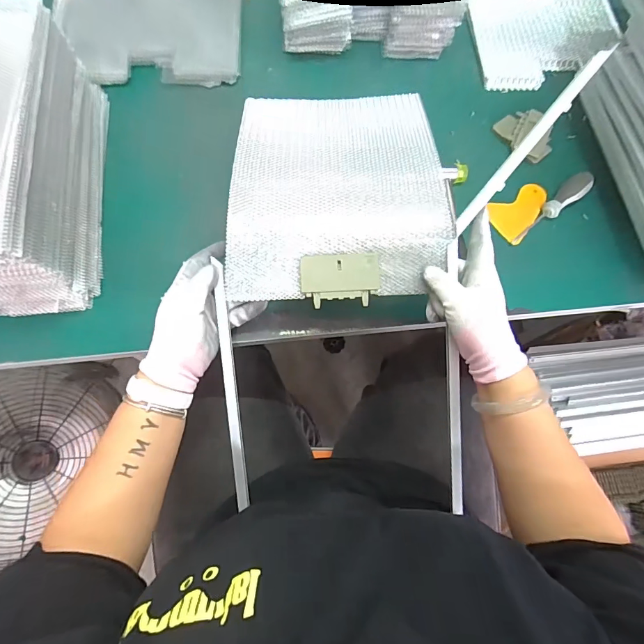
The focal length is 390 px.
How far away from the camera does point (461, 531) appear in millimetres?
311

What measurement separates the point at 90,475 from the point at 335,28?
0.654 meters

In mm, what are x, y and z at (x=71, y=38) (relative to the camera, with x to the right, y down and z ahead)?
(-370, -418, 572)

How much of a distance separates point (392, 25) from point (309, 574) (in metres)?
0.693

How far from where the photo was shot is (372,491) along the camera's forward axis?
1.804 feet

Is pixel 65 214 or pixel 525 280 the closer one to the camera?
pixel 65 214

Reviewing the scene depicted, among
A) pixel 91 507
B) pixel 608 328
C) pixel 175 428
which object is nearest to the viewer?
pixel 91 507

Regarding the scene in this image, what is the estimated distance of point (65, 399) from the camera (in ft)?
2.904

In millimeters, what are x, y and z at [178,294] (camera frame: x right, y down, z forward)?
(-150, -28, 409)

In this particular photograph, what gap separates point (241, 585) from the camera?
0.258 meters

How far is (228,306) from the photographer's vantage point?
0.452m

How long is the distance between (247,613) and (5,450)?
83.4 centimetres

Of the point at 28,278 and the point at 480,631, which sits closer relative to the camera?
the point at 480,631

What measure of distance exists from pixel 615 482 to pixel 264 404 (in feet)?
2.930

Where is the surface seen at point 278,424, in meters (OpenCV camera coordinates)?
(-0.067, 0.157, 0.607)

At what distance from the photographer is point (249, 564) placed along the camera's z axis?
0.908 feet

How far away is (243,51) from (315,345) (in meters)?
0.774

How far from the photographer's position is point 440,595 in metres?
0.246

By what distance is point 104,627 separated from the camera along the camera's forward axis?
0.243m

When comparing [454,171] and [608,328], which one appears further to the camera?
[608,328]

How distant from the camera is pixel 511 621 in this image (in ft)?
0.772

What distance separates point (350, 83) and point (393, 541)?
2.116 feet

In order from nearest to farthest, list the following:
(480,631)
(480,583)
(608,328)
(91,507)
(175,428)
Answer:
(480,631) → (480,583) → (91,507) → (175,428) → (608,328)
